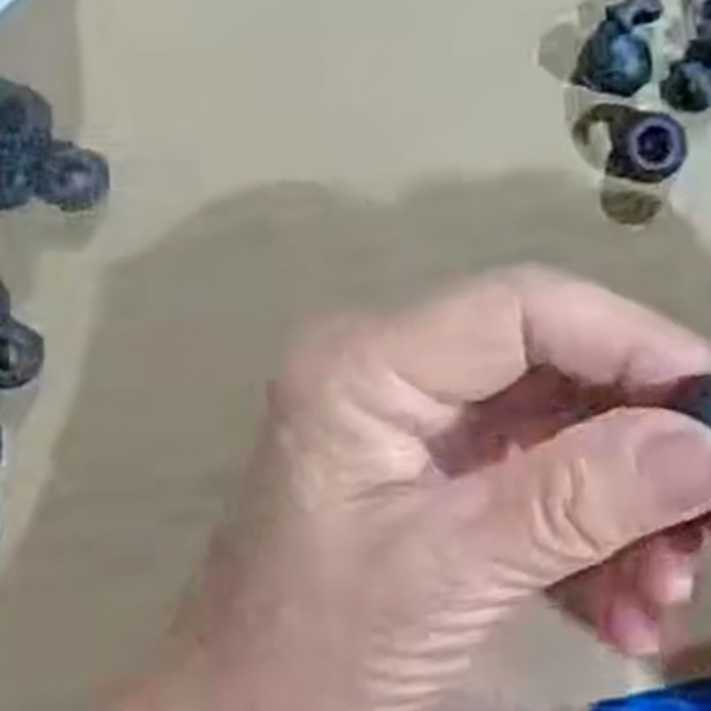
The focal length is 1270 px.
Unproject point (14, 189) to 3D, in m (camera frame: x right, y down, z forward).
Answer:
(-0.077, -0.037, 0.282)

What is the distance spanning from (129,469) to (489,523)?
4.24 inches

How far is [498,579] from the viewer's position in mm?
223

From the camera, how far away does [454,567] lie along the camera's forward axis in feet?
0.736

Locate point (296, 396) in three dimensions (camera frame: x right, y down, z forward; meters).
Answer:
(-0.011, 0.007, 0.236)

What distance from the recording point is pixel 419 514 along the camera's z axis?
227 mm

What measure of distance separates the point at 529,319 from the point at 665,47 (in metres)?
0.097

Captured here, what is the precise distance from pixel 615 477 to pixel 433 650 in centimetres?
4.4

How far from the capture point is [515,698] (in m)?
0.302

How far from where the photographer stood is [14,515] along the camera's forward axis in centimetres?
29.5

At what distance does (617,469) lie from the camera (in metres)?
0.217

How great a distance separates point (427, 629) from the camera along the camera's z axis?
22.8 cm

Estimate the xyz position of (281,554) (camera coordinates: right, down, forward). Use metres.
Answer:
(-0.014, 0.035, 0.236)

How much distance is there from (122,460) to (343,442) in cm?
8.5

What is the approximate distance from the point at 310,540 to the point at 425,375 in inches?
1.42

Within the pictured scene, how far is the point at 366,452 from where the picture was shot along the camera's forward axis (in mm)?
233

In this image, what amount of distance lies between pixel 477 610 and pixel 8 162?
14.2 centimetres

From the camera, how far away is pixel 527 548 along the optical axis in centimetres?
22.1
